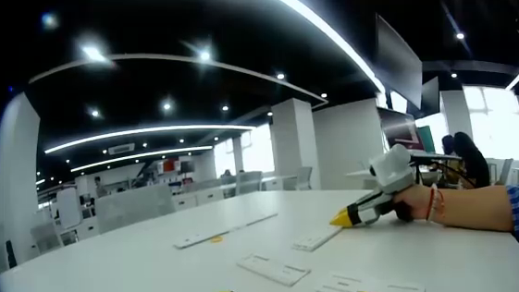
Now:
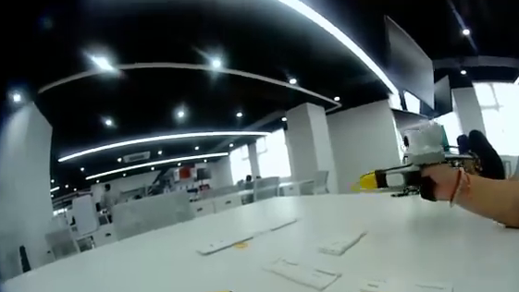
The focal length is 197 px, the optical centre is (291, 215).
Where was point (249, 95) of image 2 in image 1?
[236, 89]
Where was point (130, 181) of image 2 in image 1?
[115, 174]
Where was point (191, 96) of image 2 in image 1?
[178, 89]
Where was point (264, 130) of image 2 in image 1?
[249, 124]
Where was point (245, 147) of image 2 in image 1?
[230, 141]
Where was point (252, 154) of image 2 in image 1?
[236, 148]
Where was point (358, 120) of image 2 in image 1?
[344, 118]
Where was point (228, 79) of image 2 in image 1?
[216, 73]
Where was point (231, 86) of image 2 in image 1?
[219, 79]
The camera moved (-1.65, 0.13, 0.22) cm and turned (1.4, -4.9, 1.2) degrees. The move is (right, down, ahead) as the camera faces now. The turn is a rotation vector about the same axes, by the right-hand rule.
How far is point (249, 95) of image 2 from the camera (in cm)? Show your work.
In image 1: (236, 89)
Lens distortion: too large to triangulate
Estimated depth ~ 351.0 cm
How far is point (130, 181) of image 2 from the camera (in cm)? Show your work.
In image 1: (115, 174)
Lens distortion: too large to triangulate
Estimated depth ~ 448.6 cm
